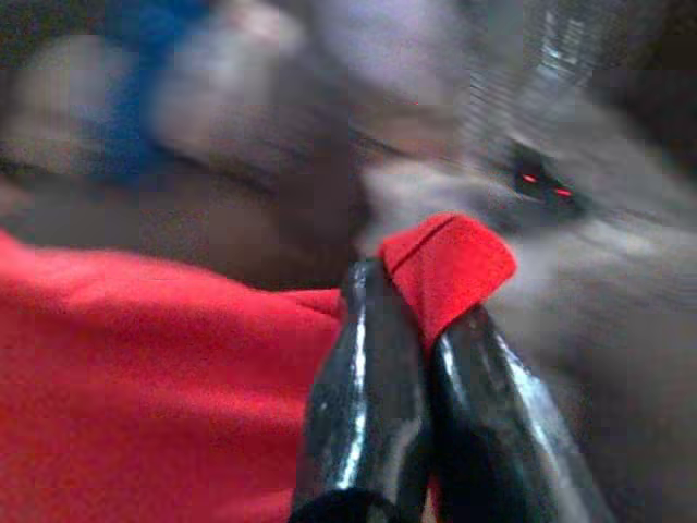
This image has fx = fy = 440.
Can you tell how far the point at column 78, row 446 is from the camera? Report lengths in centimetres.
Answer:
The point at column 78, row 446 appears at a camera distance of 9.9 cm.
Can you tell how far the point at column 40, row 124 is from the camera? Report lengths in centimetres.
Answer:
The point at column 40, row 124 appears at a camera distance of 88.5 cm.
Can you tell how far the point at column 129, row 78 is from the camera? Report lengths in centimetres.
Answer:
The point at column 129, row 78 appears at a camera distance of 83.5 cm.
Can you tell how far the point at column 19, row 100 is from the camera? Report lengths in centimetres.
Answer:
The point at column 19, row 100 appears at a camera distance of 88.1 cm.
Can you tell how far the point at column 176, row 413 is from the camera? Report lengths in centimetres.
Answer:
The point at column 176, row 413 appears at a camera distance of 9.9 cm.
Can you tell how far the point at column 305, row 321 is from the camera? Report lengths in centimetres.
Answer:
The point at column 305, row 321 appears at a camera distance of 9.6 cm.
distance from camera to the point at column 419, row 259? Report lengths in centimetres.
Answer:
The point at column 419, row 259 appears at a camera distance of 7.5 cm.
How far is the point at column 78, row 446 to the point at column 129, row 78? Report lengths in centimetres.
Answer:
distance from the point at column 78, row 446 to the point at column 129, row 78 is roughly 90.4 cm
